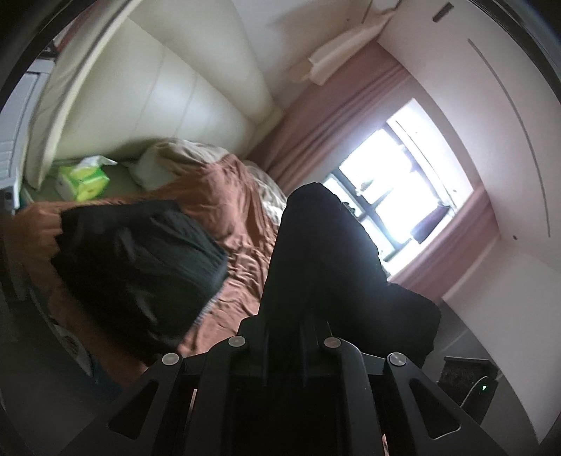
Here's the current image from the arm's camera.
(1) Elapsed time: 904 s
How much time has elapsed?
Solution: 904 seconds
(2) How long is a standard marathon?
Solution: A standard marathon is about 42.2 kilometres long.
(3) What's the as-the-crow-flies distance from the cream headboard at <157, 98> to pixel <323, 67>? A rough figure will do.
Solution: 118 cm.
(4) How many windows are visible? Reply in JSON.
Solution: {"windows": 1}
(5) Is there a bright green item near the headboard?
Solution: Yes, a bright green item sits near it.
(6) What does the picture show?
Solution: A tilted, wide-angle view of a bedroom with a bed, dark fabric draped on it, a bright curtained window, and a dark gripper in the foreground.
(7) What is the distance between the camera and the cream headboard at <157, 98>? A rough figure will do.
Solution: 44 cm.
